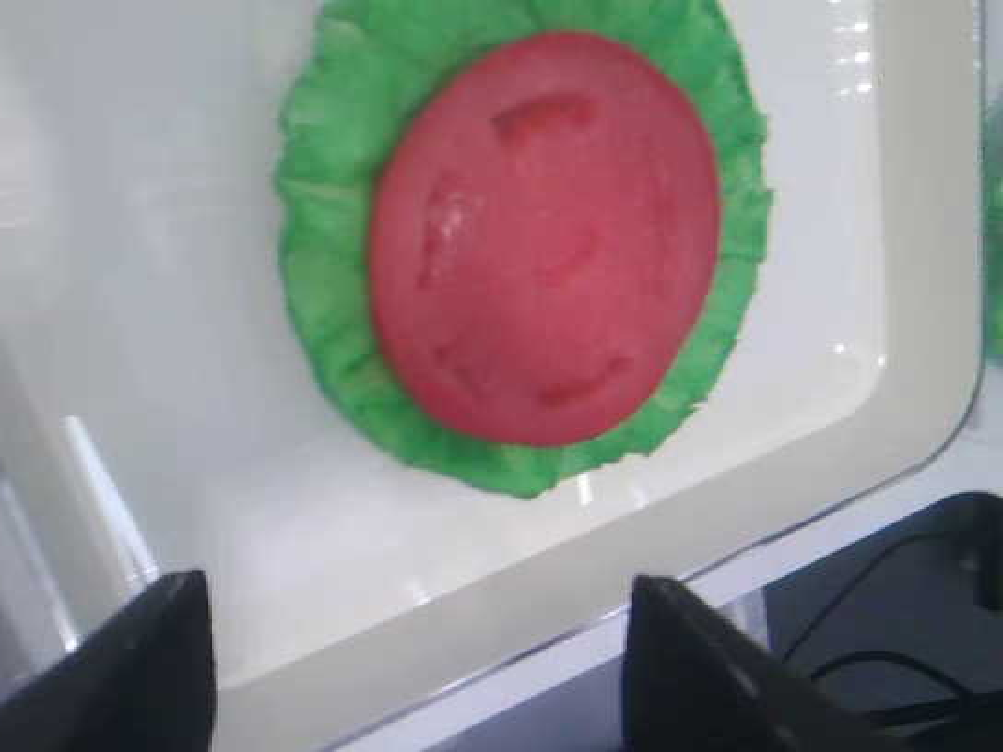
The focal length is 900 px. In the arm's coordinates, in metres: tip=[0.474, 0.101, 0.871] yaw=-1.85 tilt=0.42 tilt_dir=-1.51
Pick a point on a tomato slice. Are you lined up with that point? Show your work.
Tomato slice: pixel (544, 235)
Spot straight below the gripper: (257, 440)
Gap right in the picture ~ 0.052 m
Gap up in the picture ~ 0.046 m
Picture right, in the arm's axes = (cos(yaw), sin(yaw)) = (cos(-1.85), sin(-1.85)) = (-0.276, -0.961)
Picture up, in the arm's axes = (-sin(yaw), cos(yaw)) = (0.961, -0.276)
Move = gap right * picture right + gap up * picture up = 0.052 * (-0.276, -0.961) + 0.046 * (0.961, -0.276) = (0.030, -0.063) m
Goal = tip + move = (0.474, 0.101) + (0.030, -0.063) = (0.504, 0.038) m
Distance to move = sqrt(0.030**2 + (-0.063)**2) = 0.070 m
Lined up (within 0.02 m)? 0.070 >= 0.02, so no
